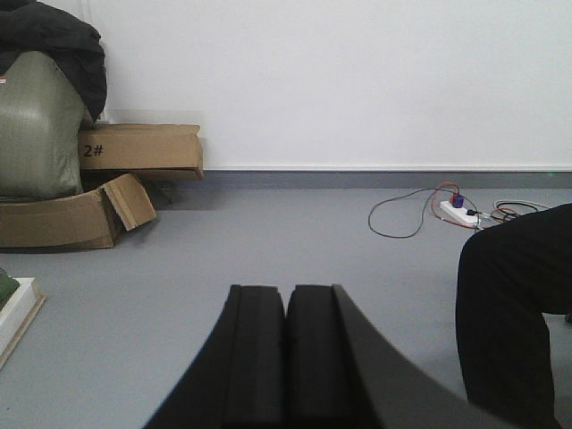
**How long would a straight line from the green sack at x=36, y=125 to the spot at x=72, y=215 be?**
0.34 metres

**Between the spot at x=72, y=215 and the surface at x=498, y=204, which is nearer the lens?**
the spot at x=72, y=215

**How far is the surface at x=278, y=340 from where the picture was taken?**
0.10 metres

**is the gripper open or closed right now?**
closed, or very nearly

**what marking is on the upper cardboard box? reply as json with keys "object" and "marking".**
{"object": "upper cardboard box", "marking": "2#"}

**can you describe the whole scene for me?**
it's a room with a plain grey floor and a white wall, seen past the dark gripper. cardboard boxes sit on the left with a greenish bulky thing and some black fabric, and a white power strip with wires lies on the floor toward the right. someone's bent leg in black is at the right edge.

